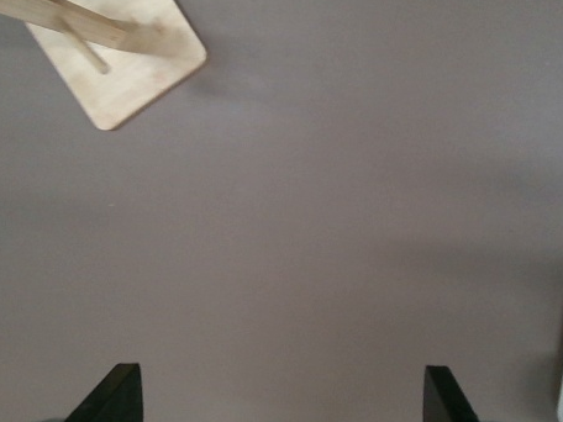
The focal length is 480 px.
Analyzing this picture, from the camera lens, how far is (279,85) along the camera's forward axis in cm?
55.5

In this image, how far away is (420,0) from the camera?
20.32 inches

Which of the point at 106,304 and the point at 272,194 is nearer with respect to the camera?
the point at 272,194

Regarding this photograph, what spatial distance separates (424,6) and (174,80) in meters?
0.294

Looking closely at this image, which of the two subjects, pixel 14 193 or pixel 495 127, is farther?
pixel 14 193

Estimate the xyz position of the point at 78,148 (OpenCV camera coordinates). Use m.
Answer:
(-0.249, -0.077, 0.604)

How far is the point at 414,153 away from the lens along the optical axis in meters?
0.546

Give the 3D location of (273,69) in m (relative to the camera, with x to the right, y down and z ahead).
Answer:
(-0.009, -0.163, 0.553)

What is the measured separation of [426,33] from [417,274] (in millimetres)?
278

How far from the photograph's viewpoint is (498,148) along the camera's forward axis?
0.531 meters

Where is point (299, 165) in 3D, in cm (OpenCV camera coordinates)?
(2.2, -5.3, 56.8)

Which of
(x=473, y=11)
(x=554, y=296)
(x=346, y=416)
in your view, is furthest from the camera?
(x=346, y=416)

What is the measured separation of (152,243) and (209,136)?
154 millimetres

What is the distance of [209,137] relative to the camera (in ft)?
1.895

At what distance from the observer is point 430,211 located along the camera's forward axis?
0.554 m

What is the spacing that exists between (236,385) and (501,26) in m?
0.539

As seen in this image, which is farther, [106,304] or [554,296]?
[106,304]

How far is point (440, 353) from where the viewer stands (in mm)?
582

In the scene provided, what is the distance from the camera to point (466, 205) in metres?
0.547

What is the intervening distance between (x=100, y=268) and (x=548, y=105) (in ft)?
1.886

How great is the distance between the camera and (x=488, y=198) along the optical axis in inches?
21.33

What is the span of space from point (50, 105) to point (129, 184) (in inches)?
5.31

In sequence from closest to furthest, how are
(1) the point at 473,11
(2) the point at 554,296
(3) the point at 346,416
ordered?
(1) the point at 473,11 → (2) the point at 554,296 → (3) the point at 346,416
